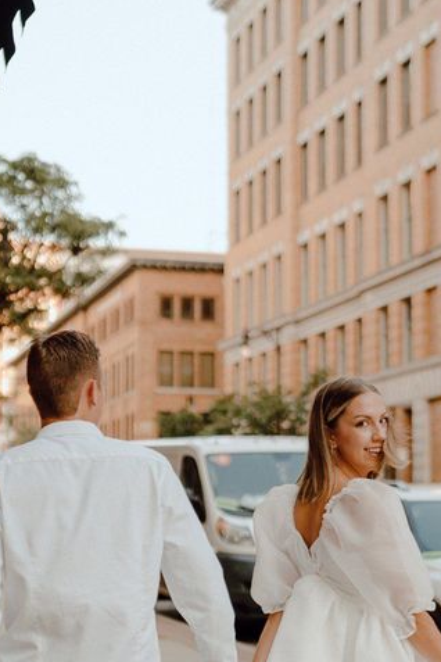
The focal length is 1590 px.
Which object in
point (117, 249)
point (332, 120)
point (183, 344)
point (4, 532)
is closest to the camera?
point (4, 532)

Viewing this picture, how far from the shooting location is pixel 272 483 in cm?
1887

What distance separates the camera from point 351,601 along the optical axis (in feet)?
13.2

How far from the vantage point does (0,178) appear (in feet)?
106

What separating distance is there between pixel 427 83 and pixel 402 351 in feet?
26.5

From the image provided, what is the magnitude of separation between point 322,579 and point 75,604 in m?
0.74

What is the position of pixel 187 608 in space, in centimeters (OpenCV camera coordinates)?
(-8, 67, 380)

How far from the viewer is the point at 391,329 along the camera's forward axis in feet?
165

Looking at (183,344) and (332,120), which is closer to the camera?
(332,120)

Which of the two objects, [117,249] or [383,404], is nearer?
[383,404]

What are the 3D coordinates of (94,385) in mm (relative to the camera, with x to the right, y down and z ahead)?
(-306, 132, 3892)

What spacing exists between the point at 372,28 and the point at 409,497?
135 ft

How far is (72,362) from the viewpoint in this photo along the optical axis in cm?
387

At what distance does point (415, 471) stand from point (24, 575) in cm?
4539

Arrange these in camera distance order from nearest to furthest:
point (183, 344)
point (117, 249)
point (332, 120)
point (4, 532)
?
point (4, 532)
point (117, 249)
point (332, 120)
point (183, 344)

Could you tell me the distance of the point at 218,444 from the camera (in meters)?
19.4

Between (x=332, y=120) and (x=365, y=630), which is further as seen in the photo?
(x=332, y=120)

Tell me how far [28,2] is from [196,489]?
13.4m

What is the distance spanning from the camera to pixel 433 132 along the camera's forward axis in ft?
156

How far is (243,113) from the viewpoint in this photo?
66.2 metres

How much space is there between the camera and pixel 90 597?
365cm

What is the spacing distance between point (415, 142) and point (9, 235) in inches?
766

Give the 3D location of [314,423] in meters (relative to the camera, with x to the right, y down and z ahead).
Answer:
(0.25, 0.25, 4.27)
